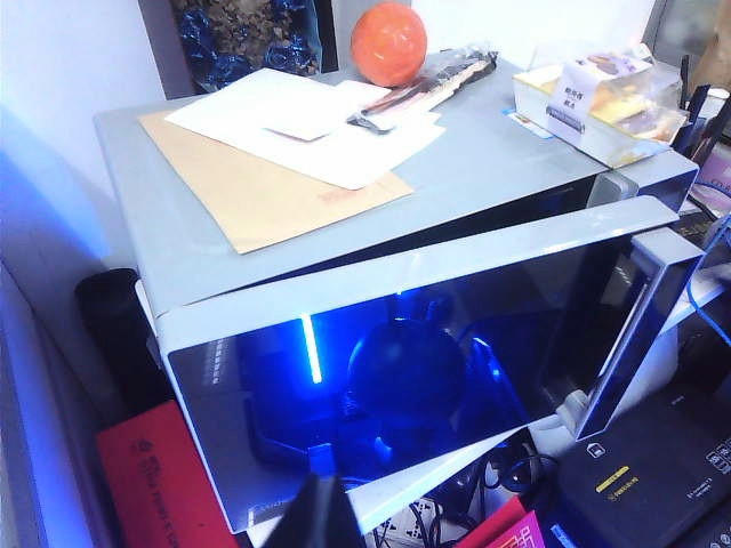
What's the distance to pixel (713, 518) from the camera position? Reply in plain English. Pixel (713, 518) appears at a camera distance of 28.1 in.
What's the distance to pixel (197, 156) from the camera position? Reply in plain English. Pixel (197, 156) appears at a camera distance of 16.4 in.
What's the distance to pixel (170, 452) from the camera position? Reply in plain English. Pixel (170, 452) appears at a camera distance of 28.1 in.
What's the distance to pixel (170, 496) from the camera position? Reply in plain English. Pixel (170, 496) appears at a camera distance of 26.4 in.
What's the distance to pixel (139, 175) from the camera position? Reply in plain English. Pixel (139, 175) appears at a camera distance of 15.7 in.
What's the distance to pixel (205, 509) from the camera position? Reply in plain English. Pixel (205, 509) appears at a camera distance of 25.9 in.
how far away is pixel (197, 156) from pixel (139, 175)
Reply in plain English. The vector from pixel (139, 175) to pixel (197, 156) has a length of 1.8 in.
